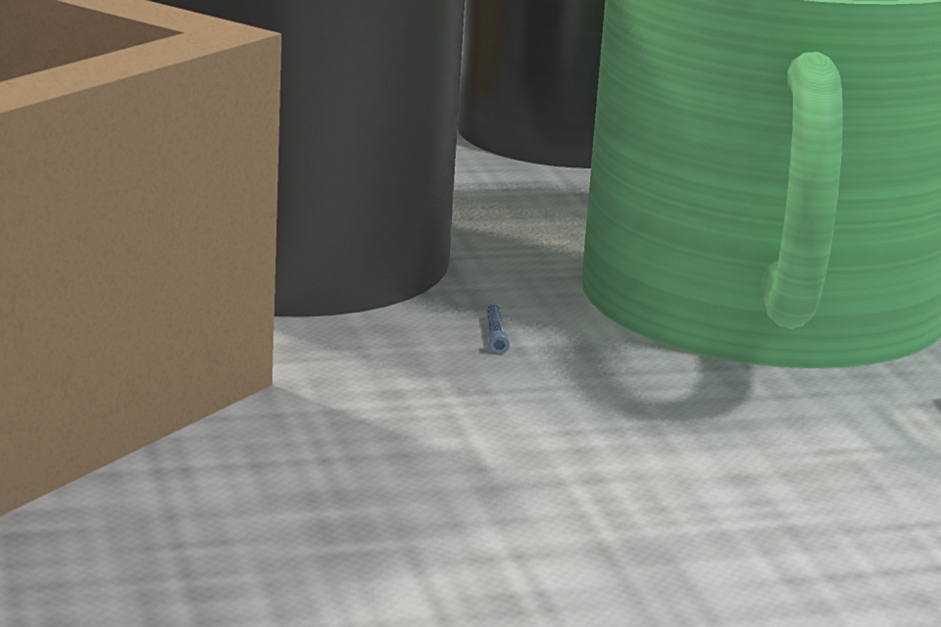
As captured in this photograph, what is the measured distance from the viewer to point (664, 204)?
0.46 metres

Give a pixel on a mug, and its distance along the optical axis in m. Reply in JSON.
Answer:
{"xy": [728, 178], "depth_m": 0.452}

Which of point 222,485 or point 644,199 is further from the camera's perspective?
point 644,199

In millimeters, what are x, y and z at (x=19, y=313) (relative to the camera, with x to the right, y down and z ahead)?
(-79, 0, 371)

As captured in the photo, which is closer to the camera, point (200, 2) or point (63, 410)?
point (63, 410)

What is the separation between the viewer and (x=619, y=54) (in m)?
0.47

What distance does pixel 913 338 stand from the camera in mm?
474

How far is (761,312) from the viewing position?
461 millimetres

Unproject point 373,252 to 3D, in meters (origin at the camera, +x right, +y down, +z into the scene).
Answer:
(-0.022, -0.014, 0.476)

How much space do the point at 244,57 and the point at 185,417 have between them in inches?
2.84

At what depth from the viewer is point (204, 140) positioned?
401 millimetres

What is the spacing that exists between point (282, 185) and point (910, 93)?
0.446 feet

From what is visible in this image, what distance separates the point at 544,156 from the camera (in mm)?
586

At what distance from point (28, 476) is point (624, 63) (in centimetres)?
16.4

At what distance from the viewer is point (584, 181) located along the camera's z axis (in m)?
0.58

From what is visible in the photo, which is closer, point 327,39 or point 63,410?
point 63,410

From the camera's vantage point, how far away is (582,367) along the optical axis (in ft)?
1.50

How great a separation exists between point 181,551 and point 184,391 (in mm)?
51
